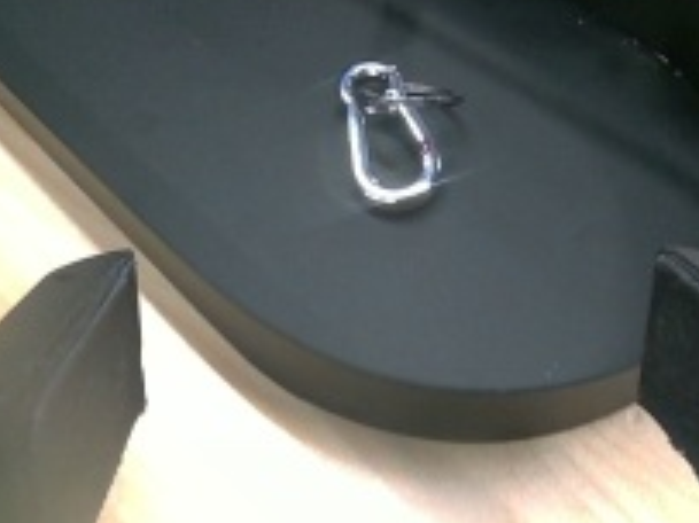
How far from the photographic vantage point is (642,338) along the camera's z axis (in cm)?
17.3

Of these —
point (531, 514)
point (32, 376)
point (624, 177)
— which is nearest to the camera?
point (32, 376)

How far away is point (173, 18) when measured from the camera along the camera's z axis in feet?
0.782

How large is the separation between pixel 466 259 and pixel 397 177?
31mm

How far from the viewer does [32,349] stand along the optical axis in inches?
2.91

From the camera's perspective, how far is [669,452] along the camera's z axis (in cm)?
16.0

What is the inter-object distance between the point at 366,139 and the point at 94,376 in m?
0.139

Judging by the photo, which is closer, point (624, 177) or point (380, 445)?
point (380, 445)

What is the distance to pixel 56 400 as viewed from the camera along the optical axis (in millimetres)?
70

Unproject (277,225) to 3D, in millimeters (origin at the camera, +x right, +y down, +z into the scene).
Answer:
(-19, -9, 193)

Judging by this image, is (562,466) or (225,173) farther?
(225,173)

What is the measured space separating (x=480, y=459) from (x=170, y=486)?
0.066 m

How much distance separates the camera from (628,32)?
22.7 cm

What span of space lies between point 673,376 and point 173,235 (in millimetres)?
132

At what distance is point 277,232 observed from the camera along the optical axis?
19.2cm

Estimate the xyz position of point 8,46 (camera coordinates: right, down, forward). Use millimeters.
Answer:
(-109, -69, 234)

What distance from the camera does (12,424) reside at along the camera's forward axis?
64 mm

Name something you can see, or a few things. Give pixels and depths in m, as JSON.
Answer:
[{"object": "small silver carabiner", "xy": [390, 149], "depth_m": 0.205}]
